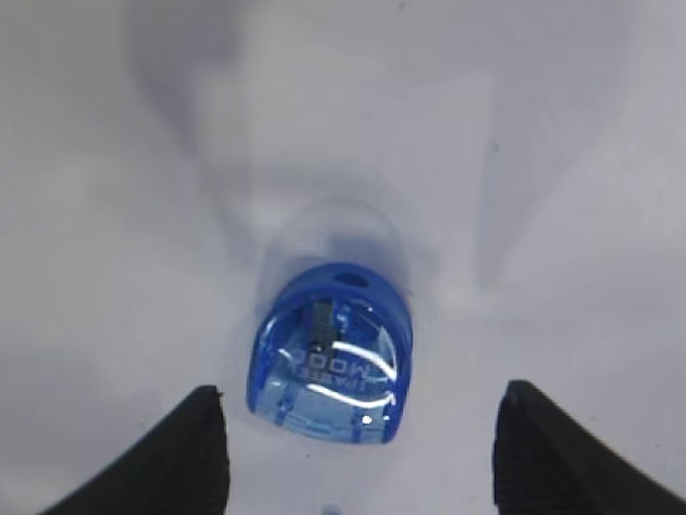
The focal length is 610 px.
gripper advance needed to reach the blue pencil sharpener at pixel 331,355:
1.5cm
